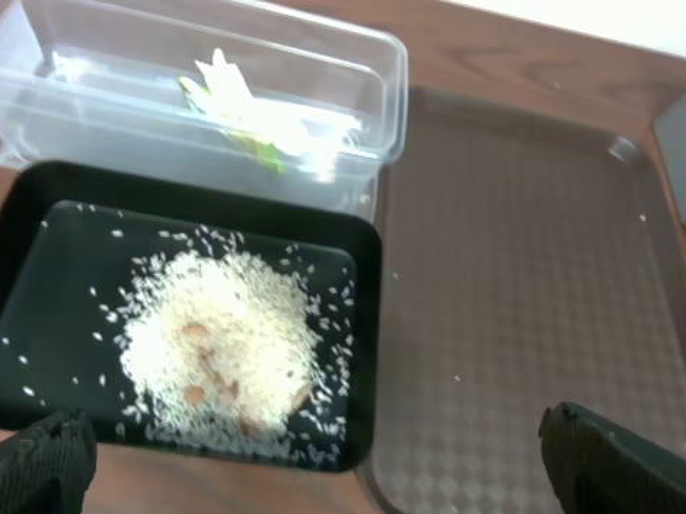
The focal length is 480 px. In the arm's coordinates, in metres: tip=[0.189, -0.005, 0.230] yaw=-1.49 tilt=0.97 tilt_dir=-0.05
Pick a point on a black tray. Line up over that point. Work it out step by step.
Black tray: pixel (25, 312)
Spot straight below the gripper: (243, 492)
Offset right in the image ≈ -0.160 m
Offset up in the image ≈ 0.110 m
Image right, in the arm's axes = (cos(yaw), sin(yaw)) = (cos(-1.49), sin(-1.49)) = (0.081, -0.997)
Image up, in the arm's axes = (-sin(yaw), cos(yaw)) = (0.997, 0.081)
Move = offset right × image right + offset up × image up = -0.160 × (0.081, -0.997) + 0.110 × (0.997, 0.081) = (0.097, 0.168) m
New position = tip + move = (0.189, -0.005) + (0.097, 0.168) = (0.286, 0.163) m
Length of the move = √(0.097² + 0.168²) = 0.194 m
Lined up before the move (within 0.02 m)? 0.194 ≥ 0.02, so no
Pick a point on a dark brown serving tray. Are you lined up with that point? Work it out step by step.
Dark brown serving tray: pixel (539, 313)
Spot straight below the gripper: (243, 492)
Offset right in the image ≈ 0.238 m
Offset up in the image ≈ 0.140 m
Image right, in the arm's axes = (cos(yaw), sin(yaw)) = (cos(-1.49), sin(-1.49)) = (0.081, -0.997)
Image up, in the arm's axes = (-sin(yaw), cos(yaw)) = (0.997, 0.081)
Move = offset right × image right + offset up × image up = 0.238 × (0.081, -0.997) + 0.140 × (0.997, 0.081) = (0.159, -0.226) m
New position = tip + move = (0.189, -0.005) + (0.159, -0.226) = (0.348, -0.231) m
Length of the move = √(0.159² + (-0.226)²) = 0.276 m
Lined up (within 0.02 m)? 0.276 ≥ 0.02, so no
